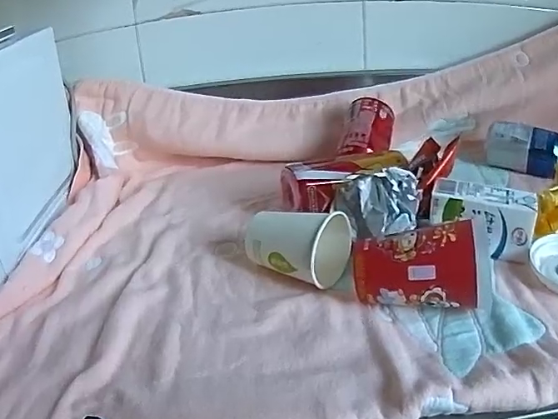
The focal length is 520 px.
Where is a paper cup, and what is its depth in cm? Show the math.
Location: (301, 246)
Opposite edges: (299, 279), (300, 211)
Size in pixels = √((300 - 299)² + (279 - 211)²) = 68 px
Physical size ≈ 6.2 cm
Distance = focal length · physical size / size in pixels = 520 · 6.2 / 68 = 47.4 cm
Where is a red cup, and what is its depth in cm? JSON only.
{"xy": [422, 266], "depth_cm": 41.2}
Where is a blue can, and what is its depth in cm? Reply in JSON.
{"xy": [526, 146], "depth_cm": 64.0}
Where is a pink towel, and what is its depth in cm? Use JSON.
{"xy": [172, 323], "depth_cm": 44.5}
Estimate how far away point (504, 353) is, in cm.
39.7
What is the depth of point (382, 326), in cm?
43.4
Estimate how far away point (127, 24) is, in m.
0.635
